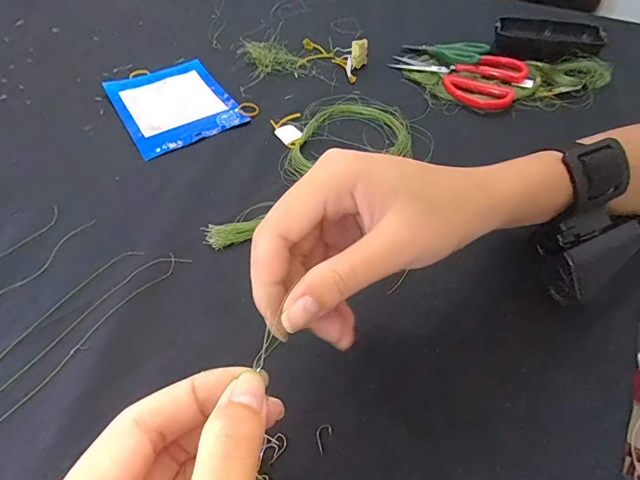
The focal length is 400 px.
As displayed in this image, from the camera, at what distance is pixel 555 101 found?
0.373 m

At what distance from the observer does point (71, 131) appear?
0.380 meters

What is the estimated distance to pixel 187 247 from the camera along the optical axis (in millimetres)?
285

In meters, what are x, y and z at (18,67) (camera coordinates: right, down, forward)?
(-0.332, -0.191, 0.471)

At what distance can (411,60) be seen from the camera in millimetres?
440

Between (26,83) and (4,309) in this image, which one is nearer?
(4,309)

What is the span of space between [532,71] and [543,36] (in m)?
0.062

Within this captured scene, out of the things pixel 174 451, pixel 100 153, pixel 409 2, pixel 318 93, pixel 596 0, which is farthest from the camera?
pixel 596 0

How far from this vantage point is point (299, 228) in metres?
0.166

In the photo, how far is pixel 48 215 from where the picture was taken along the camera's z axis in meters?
0.311

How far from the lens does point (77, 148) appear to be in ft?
1.187

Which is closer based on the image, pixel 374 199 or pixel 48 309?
pixel 374 199

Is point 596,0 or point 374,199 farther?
point 596,0

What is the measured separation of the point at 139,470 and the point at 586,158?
24.0 cm

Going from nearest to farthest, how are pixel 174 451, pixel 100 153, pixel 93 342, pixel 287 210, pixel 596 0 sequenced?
pixel 174 451
pixel 287 210
pixel 93 342
pixel 100 153
pixel 596 0

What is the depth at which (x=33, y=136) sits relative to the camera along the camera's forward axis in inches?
14.85

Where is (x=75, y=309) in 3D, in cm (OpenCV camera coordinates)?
(-14.9, 4.2, 25.9)

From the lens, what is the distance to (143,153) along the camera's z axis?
36.0 centimetres

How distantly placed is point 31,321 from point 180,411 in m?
0.180

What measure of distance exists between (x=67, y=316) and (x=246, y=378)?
17.6cm

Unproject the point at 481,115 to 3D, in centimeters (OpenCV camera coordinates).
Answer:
(15.2, -11.7, 37.1)

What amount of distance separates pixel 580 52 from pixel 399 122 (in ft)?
0.716

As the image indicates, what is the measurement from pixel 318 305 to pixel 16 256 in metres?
0.241
